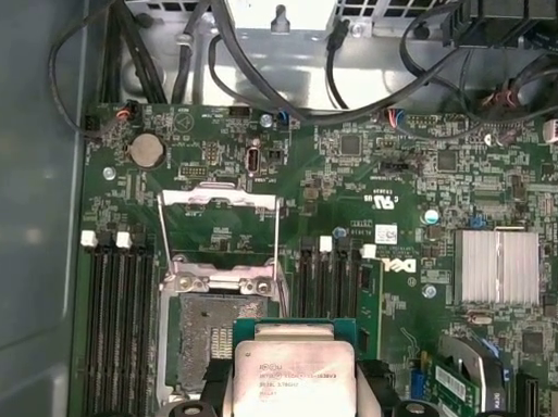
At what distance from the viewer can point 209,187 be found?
0.257 meters

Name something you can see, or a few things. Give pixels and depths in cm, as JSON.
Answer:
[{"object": "thin dark-silver metal cpu cover", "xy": [220, 201], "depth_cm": 26.0}, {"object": "flat square silvery metal cpu", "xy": [294, 405], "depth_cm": 15.1}, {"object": "green circuit board", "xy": [381, 172], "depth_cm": 26.1}]

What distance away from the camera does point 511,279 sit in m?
0.245

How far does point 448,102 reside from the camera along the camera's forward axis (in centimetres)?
27.5

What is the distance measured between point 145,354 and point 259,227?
10.1cm

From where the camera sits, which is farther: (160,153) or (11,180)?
(160,153)

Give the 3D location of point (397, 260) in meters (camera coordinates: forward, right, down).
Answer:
(0.257, 0.070, 0.031)

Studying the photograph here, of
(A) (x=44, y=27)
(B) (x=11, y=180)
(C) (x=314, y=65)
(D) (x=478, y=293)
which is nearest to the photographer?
(B) (x=11, y=180)

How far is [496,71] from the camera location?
0.268m

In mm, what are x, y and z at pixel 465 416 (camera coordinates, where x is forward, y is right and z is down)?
(191, 82, 92)

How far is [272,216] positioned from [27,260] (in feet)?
0.434

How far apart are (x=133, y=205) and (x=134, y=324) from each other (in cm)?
7.1

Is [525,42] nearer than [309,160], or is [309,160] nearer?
[525,42]

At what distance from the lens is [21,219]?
0.204m

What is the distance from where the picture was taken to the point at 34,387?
0.222 metres

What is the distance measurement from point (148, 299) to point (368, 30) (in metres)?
0.218

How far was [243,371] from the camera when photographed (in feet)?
0.502

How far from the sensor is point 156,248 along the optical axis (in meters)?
0.258
